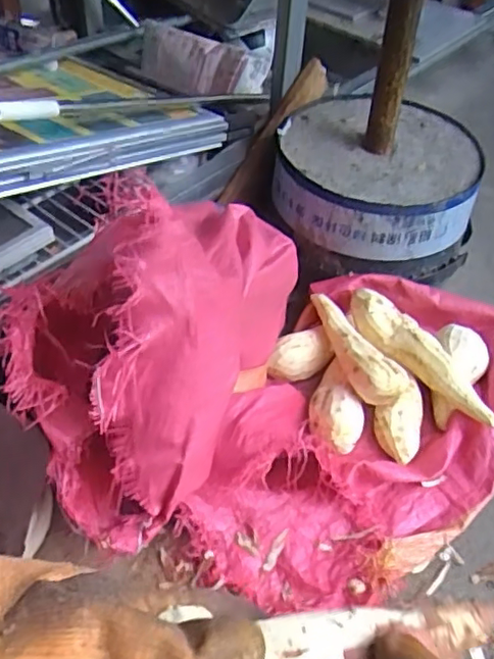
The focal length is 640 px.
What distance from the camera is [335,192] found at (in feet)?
3.189

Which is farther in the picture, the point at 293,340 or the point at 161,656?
the point at 293,340

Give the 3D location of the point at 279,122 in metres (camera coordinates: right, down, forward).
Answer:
(0.055, -0.355, 1.087)

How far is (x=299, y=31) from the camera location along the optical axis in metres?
1.102

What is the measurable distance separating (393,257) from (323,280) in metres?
0.117

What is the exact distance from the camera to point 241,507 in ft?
2.557

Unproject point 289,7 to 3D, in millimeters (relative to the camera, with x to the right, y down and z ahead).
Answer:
(70, -533, 1048)

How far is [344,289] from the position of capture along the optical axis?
3.301ft

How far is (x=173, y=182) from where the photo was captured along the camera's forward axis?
1036 millimetres

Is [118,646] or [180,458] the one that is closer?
[118,646]

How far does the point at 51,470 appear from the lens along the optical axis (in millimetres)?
687

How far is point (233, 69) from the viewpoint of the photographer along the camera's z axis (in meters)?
1.160

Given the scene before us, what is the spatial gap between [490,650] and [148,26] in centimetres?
123.4

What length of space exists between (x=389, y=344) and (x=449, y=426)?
142 mm

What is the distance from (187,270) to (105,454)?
0.255 meters

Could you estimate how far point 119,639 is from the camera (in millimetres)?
237

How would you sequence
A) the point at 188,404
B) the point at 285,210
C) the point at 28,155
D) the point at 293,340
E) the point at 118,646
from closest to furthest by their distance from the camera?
1. the point at 118,646
2. the point at 188,404
3. the point at 28,155
4. the point at 293,340
5. the point at 285,210

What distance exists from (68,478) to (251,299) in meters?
0.298

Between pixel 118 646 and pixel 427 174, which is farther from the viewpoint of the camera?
pixel 427 174

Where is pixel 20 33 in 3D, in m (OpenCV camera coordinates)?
(-0.444, -0.583, 1.243)

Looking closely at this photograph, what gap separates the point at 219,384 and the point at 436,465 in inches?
14.50

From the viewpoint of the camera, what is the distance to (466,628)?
1.024 feet

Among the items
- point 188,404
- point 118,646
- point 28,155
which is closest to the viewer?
point 118,646
